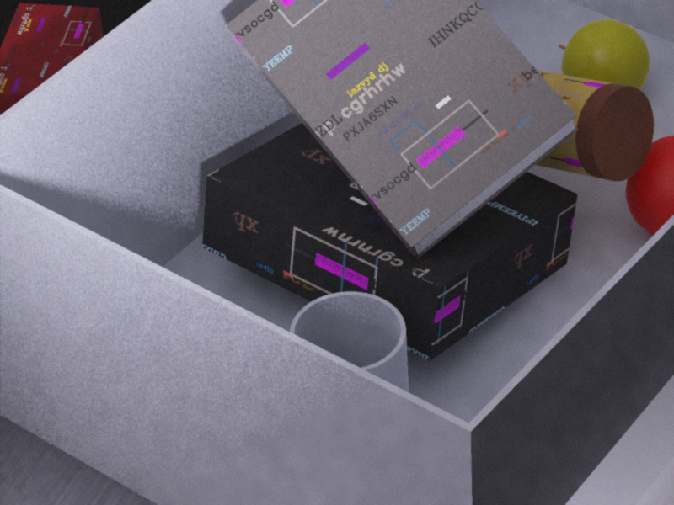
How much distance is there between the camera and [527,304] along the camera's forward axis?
173.3cm

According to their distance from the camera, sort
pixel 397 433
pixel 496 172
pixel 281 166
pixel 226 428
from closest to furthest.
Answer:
pixel 397 433 → pixel 226 428 → pixel 496 172 → pixel 281 166

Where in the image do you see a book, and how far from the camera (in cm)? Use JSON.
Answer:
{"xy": [409, 101], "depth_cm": 163.7}

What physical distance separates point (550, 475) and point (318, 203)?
1.031ft

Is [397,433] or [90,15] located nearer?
[397,433]

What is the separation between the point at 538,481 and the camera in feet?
4.760

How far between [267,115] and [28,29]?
19.2 cm

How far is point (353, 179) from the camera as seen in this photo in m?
1.638

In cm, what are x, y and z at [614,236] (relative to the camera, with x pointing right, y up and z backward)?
(19.7, 1.1, -178.0)

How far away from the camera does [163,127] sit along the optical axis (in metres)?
1.712

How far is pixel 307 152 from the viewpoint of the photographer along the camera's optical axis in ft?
5.734

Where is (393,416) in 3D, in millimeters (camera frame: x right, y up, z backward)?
(31, -91, -1386)

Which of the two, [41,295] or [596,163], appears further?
[596,163]

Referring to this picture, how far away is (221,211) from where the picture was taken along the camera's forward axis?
1.714 meters

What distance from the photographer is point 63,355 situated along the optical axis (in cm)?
158.2

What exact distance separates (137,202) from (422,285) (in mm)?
224

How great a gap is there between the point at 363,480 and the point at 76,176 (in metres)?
0.335

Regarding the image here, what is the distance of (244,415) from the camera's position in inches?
58.47
